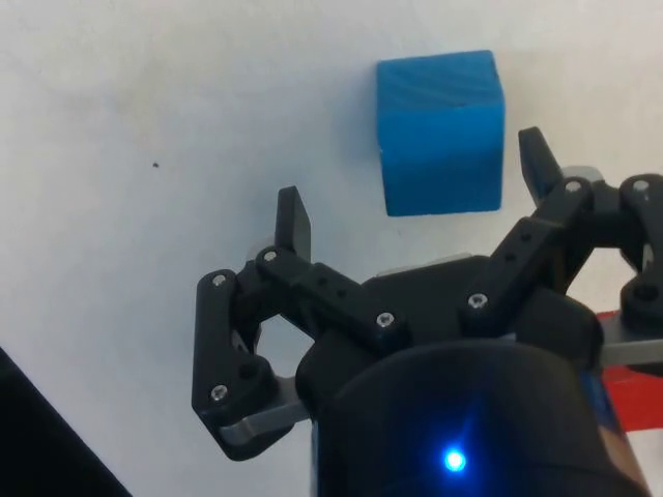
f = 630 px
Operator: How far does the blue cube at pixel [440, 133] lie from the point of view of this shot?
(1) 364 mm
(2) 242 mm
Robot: 2
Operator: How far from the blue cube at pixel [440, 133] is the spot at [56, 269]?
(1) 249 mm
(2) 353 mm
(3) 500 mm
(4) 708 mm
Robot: 1
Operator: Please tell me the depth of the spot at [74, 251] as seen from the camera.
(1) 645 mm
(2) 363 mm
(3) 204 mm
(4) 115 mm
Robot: 2
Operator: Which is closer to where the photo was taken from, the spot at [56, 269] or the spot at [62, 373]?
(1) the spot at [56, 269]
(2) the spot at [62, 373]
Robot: 1
